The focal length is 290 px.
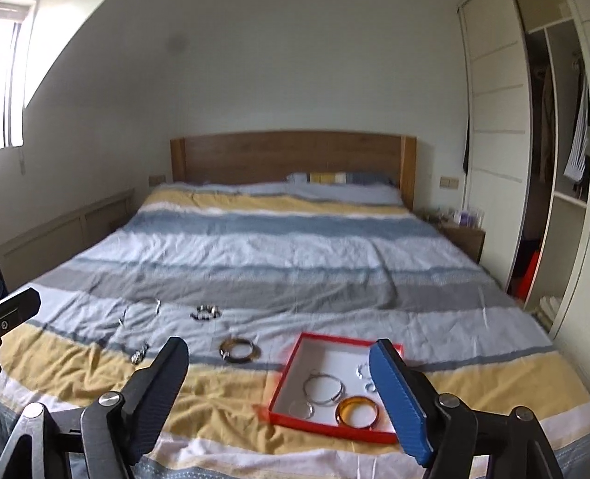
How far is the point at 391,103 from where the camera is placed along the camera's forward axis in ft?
6.200

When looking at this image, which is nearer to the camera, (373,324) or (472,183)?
(373,324)

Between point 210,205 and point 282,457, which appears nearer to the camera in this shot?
point 282,457

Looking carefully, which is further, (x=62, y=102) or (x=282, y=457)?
(x=62, y=102)

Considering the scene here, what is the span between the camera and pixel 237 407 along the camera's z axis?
0.400m

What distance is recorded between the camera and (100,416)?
0.058 m

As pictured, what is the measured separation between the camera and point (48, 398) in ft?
1.070

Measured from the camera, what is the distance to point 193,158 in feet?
6.783

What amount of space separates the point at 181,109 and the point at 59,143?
3.255 ft

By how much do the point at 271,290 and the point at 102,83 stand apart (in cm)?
210.5

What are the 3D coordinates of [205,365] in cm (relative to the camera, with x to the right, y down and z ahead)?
(-16.9, 23.8, 48.9)

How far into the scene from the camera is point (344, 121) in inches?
77.48

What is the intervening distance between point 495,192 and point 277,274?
65.31 inches

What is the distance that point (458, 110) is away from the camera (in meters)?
1.843

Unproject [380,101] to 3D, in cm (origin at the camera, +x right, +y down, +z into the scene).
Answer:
(64.1, -103.1, 189.4)

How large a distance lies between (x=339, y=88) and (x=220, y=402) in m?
2.081

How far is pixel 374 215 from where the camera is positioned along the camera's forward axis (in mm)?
1557

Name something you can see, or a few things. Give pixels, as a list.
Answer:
- open wardrobe (552, 135)
